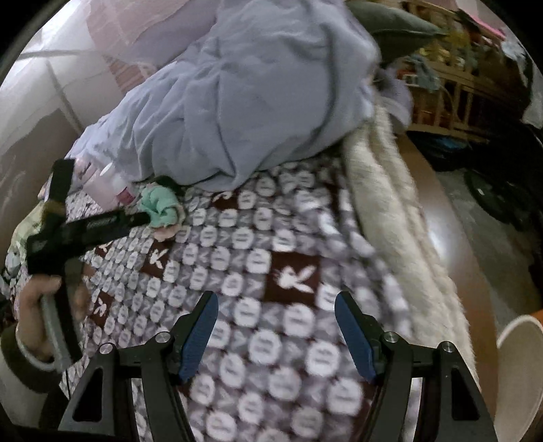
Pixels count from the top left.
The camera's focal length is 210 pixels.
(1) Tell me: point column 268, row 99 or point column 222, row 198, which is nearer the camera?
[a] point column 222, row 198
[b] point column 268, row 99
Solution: [b]
